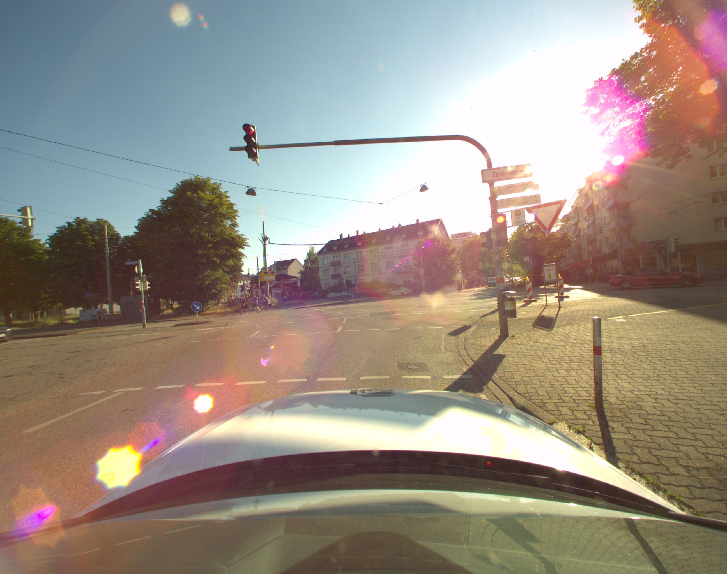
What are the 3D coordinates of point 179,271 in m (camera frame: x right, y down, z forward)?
(-20.24, -1.45, 29.17)

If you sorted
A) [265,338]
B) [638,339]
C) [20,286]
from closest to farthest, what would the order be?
[638,339], [265,338], [20,286]

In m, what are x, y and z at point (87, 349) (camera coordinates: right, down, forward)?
(-10.33, 2.34, 10.01)

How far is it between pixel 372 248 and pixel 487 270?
34.1 m

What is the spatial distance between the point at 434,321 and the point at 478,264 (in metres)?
72.2

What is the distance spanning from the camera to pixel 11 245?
109ft

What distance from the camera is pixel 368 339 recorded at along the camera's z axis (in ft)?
25.4

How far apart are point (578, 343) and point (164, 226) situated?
119 ft

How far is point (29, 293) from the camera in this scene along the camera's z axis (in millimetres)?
33884

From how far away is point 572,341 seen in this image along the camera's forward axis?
578cm

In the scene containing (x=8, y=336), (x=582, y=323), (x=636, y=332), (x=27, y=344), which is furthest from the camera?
(x=8, y=336)

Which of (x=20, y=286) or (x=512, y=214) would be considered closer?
(x=512, y=214)

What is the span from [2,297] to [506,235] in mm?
56392

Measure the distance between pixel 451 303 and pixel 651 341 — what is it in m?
12.6

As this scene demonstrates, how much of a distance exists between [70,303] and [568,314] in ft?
210

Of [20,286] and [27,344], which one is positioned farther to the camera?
[20,286]

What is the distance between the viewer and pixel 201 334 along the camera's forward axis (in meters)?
11.2

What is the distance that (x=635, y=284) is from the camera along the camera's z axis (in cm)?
1869

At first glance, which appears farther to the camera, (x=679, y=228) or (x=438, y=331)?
(x=679, y=228)

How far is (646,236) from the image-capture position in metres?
31.2

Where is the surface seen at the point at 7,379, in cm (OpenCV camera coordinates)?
(-862, 223, 650)

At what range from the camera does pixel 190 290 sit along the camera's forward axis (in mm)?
31516

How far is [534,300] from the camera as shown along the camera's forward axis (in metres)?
15.5
